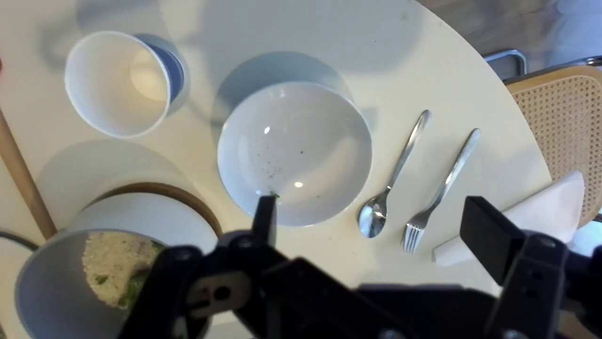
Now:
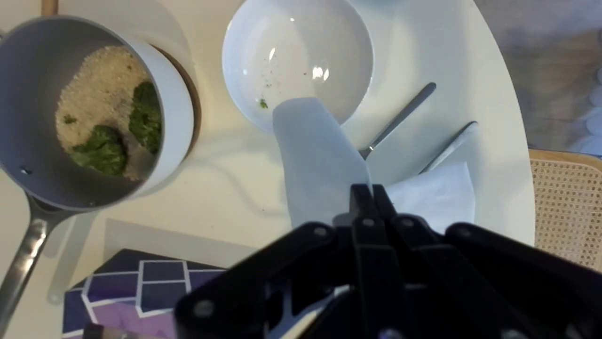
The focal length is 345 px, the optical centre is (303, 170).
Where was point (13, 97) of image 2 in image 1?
[50, 300]
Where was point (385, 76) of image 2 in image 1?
[378, 121]
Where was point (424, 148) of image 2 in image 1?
[436, 169]
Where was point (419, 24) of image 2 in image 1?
[394, 61]
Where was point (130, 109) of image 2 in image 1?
[153, 247]
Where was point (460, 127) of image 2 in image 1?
[464, 139]
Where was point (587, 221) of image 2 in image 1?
[588, 126]
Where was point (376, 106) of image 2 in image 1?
[379, 151]
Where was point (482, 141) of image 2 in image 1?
[487, 144]
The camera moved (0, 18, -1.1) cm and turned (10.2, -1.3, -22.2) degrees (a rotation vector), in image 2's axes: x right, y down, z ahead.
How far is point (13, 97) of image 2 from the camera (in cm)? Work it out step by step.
Same point in image 1: (50, 300)
Lens distortion: small
With the camera's turn undone = (50, 300) rotated by (-10.2, 1.3, 22.2) degrees = (4, 258)
Disparity in y = 258 - 97 = 161 px
Pixels from centre = 258 - 170 = 88 px
Depth = (focal length × move down - pixels from centre × move ahead) / disparity = (345 × 18 - 88 × (-1.1)) / 161 = (6210 - (-96.8)) / 161 = 6306.8 / 161 = 39.2 cm
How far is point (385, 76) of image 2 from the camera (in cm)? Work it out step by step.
Same point in image 1: (378, 121)
Lens distortion: small
With the camera's turn undone = (378, 121) rotated by (-10.2, 1.3, 22.2) degrees = (387, 215)
Disparity in y = 215 - 76 = 139 px
Pixels from centre = 215 - 170 = 45 px
Depth = (focal length × move down - pixels from centre × move ahead) / disparity = (345 × 18 - 45 × (-1.1)) / 139 = (6210 - (-49.5)) / 139 = 6259.5 / 139 = 45.0 cm
